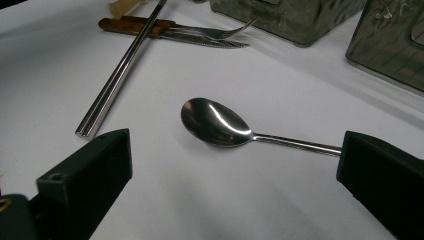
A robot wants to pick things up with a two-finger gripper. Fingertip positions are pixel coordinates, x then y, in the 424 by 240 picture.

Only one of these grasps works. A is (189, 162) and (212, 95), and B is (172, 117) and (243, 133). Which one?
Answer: A

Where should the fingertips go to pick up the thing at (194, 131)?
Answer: [[191, 158], [217, 97]]

